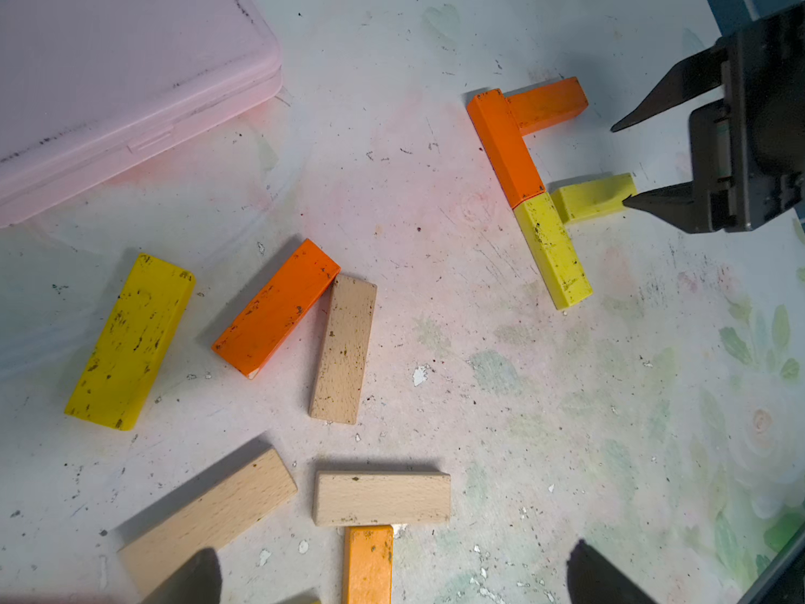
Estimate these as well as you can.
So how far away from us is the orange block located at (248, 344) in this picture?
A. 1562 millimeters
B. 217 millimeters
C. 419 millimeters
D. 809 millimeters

B.

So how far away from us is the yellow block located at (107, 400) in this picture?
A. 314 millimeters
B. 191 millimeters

B.

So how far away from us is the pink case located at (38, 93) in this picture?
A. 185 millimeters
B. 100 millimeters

A.

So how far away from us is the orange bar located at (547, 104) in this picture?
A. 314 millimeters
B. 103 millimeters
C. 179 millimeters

A.

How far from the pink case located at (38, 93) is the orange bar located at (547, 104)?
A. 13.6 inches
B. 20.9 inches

A.

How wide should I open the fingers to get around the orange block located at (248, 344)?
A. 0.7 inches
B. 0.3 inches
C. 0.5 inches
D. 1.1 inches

D.

